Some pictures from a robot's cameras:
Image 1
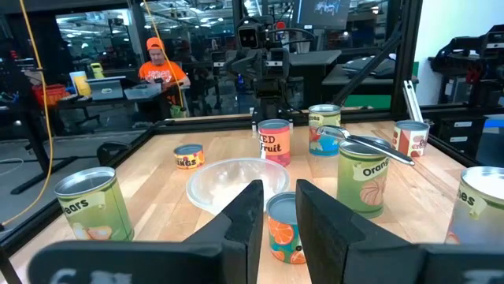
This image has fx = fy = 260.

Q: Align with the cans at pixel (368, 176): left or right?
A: Right.
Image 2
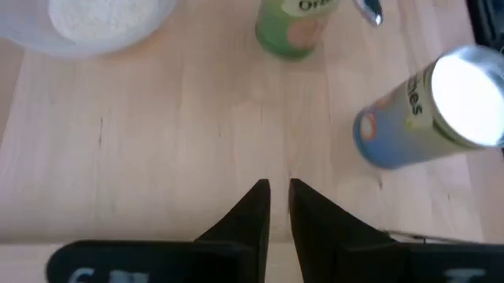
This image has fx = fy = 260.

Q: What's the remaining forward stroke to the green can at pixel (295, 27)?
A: 13.8 cm.
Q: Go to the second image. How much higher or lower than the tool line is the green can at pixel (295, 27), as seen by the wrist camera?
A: Around 7.5 cm up, I think.
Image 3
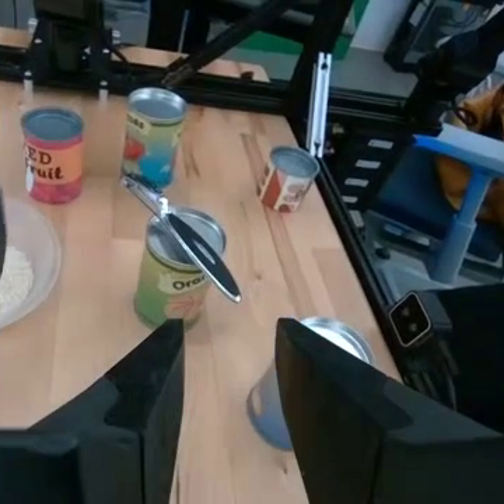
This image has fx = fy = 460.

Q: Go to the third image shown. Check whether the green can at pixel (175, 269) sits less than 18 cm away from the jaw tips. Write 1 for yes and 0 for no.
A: 0
